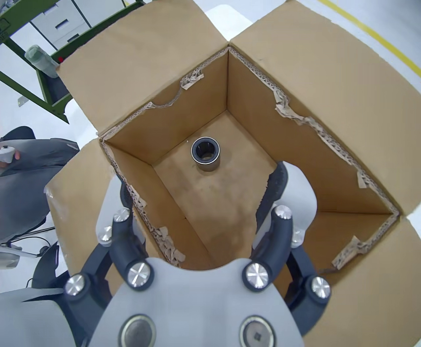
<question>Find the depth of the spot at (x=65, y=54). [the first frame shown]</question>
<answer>72.8cm.</answer>
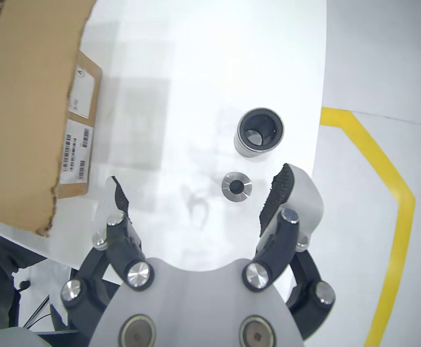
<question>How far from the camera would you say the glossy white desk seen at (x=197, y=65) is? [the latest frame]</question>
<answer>Looks like 25.5cm.</answer>
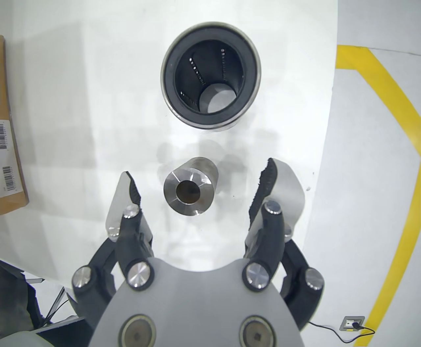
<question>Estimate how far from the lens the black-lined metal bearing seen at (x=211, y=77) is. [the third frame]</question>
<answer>12.2cm or so.</answer>
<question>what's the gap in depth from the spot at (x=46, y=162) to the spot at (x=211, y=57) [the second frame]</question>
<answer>It's 13.7cm farther away.</answer>
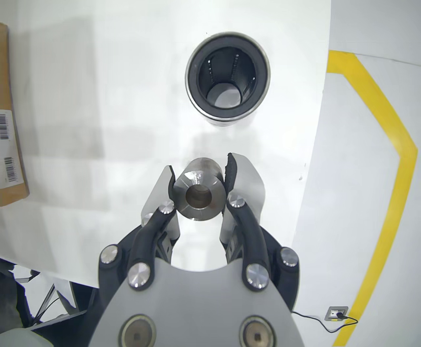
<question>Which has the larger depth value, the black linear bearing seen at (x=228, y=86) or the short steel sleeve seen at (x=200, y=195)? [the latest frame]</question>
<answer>The black linear bearing.</answer>
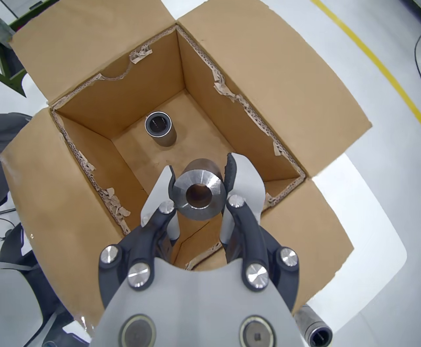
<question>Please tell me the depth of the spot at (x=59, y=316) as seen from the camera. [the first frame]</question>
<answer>Estimated at 28.6cm.</answer>
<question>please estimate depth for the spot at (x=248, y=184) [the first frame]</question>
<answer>Its depth is about 31.7cm.</answer>
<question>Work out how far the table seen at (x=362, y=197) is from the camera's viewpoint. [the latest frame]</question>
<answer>It's 34.4cm away.</answer>
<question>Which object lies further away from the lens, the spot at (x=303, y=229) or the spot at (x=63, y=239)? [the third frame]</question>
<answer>The spot at (x=63, y=239), by depth.</answer>
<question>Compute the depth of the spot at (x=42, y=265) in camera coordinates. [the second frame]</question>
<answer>It's roughly 58.3cm from the lens.</answer>
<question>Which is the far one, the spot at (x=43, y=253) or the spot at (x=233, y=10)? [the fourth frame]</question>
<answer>The more distant is the spot at (x=43, y=253).</answer>
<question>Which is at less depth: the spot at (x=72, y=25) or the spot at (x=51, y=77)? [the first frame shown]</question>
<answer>The spot at (x=51, y=77) is in front.</answer>
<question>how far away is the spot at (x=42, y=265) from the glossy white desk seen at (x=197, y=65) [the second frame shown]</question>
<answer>~93.3cm</answer>
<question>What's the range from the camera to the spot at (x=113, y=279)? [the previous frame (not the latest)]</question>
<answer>6.2cm, roughly.</answer>
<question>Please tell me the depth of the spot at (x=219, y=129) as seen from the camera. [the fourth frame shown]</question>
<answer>Roughly 16.6cm.</answer>
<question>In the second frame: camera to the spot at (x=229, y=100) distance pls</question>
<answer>That's 24.6cm.</answer>
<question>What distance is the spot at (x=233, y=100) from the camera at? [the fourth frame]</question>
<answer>15.8cm, roughly.</answer>
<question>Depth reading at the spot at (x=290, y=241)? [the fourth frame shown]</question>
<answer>Roughly 18.4cm from the viewpoint.</answer>
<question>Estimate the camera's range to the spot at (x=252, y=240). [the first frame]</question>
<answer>29.2cm.</answer>
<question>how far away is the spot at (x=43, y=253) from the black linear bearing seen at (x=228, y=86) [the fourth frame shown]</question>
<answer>I get 37.4cm.</answer>
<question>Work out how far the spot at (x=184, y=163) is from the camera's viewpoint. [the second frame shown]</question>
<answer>Close to 25.7cm.</answer>
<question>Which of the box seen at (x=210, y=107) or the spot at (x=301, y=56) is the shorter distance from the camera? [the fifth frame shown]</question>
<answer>Should be the spot at (x=301, y=56).</answer>
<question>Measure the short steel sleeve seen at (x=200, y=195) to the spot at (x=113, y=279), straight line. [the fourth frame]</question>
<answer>It comes to 6.3cm.</answer>
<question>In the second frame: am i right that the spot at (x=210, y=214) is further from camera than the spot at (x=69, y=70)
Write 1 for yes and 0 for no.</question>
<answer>1</answer>
